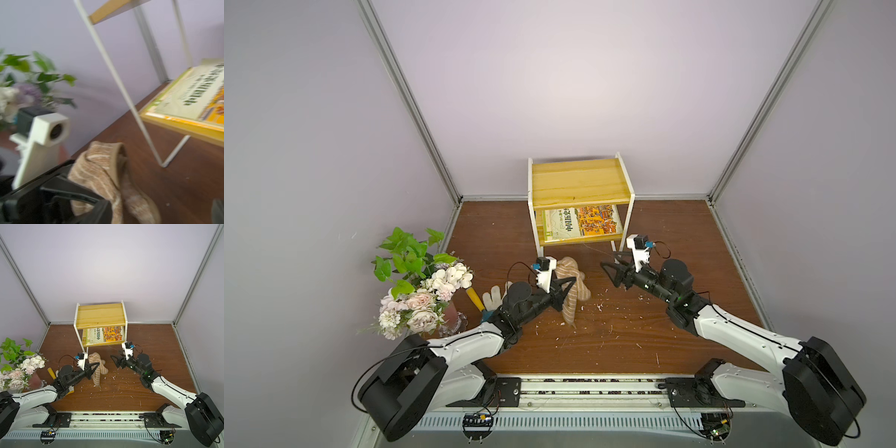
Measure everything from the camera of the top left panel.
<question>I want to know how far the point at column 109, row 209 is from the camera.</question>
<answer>100 mm.</answer>
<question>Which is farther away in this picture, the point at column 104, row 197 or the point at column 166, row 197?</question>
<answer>The point at column 166, row 197.</answer>
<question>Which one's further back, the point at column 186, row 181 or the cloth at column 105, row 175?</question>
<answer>The point at column 186, row 181.</answer>
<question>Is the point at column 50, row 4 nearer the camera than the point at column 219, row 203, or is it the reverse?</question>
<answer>The point at column 219, row 203.</answer>
